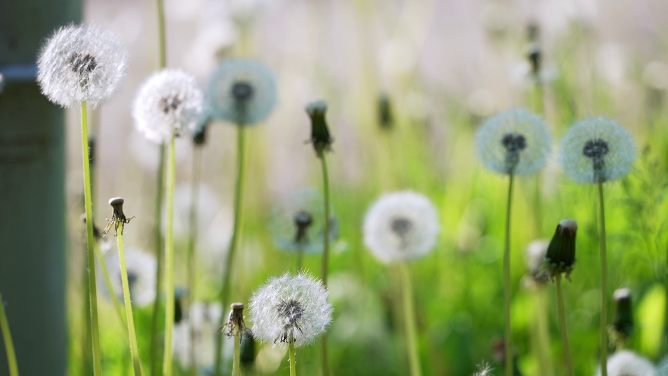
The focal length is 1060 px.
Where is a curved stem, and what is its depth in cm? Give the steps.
Pixel: (91, 250)
Edge pixels: (83, 102), (97, 375)
Apparent size = √((97 − 83)² + (375 − 102)²) = 273 px
Real size ≈ 13.0 cm
Distance from the camera = focal length × real size ÷ apparent size = 1060 × 13.0 ÷ 273 = 50.5 cm
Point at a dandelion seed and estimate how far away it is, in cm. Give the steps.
Pixel: (81, 66)
Edge pixels: (37, 78), (127, 52)
Apparent size = √((127 − 37)² + (78 − 52)²) = 94 px
Real size ≈ 4.5 cm
Distance from the camera = focal length × real size ÷ apparent size = 1060 × 4.5 ÷ 94 = 50.7 cm
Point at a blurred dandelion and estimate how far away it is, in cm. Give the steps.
Pixel: (167, 106)
Edge pixels: (144, 135), (191, 75)
Apparent size = √((191 − 144)² + (135 − 75)²) = 76 px
Real size ≈ 4.1 cm
Distance from the camera = focal length × real size ÷ apparent size = 1060 × 4.1 ÷ 76 = 57.2 cm
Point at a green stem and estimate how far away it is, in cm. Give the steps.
Pixel: (129, 307)
Edge pixels: (118, 232), (138, 375)
Apparent size = √((138 − 118)² + (375 − 232)²) = 144 px
Real size ≈ 7.1 cm
Distance from the camera = focal length × real size ÷ apparent size = 1060 × 7.1 ÷ 144 = 52.3 cm
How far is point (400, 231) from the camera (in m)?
0.73
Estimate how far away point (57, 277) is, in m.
0.67
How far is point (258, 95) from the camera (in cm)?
69.7
